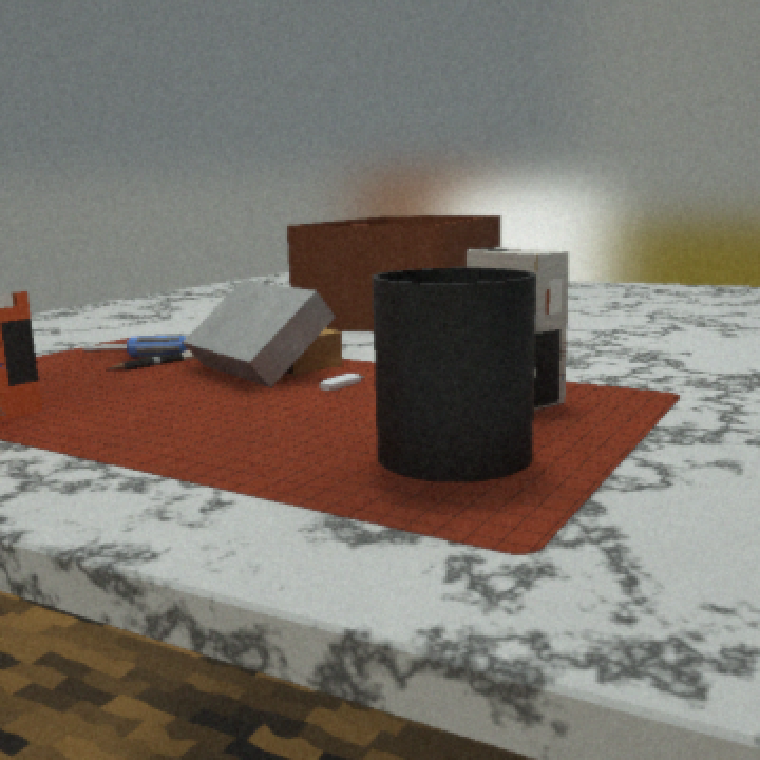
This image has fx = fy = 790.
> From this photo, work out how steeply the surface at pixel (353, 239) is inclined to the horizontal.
90 deg
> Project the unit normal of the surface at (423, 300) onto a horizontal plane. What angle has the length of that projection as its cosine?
0 deg
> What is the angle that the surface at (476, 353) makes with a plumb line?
0 deg
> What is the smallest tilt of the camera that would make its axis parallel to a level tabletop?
13 deg
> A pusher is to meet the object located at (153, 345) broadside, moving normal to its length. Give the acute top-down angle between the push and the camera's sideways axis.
87 deg
